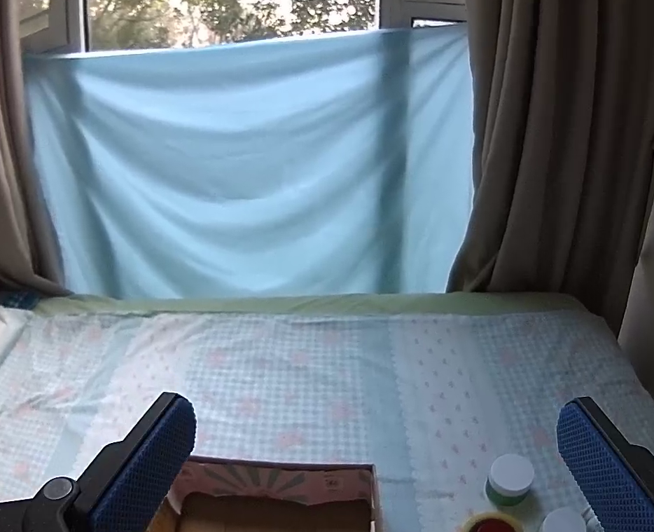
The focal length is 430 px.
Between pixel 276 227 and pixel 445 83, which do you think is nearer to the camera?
pixel 445 83

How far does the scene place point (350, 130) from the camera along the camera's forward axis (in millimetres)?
1068

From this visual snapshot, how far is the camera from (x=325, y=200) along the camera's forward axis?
1163mm

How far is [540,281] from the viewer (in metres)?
1.039

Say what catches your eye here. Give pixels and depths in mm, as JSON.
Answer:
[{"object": "white lid", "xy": [510, 479], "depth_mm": 533}, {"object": "open cardboard box", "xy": [267, 530], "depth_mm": 544}, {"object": "blue cloth", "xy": [253, 162], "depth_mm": 1120}, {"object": "bed", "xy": [309, 366], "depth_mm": 846}]

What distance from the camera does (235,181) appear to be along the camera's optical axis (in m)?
1.145

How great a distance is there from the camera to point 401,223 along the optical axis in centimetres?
118.8

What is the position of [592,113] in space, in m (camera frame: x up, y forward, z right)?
(0.354, 0.798, 0.587)

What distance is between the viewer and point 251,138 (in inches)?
42.88

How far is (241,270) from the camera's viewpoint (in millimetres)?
1276

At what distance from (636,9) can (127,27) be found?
4.247 feet

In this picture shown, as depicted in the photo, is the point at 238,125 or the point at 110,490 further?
the point at 238,125

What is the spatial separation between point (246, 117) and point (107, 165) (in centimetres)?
45.5

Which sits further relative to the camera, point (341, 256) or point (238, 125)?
point (341, 256)

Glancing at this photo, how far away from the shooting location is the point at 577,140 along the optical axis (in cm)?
82.2

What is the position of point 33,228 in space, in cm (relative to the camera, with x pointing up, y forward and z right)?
(11.5, 108.9, -89.7)

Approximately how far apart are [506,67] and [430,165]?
1.253ft

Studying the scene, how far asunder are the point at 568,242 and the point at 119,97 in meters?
1.257
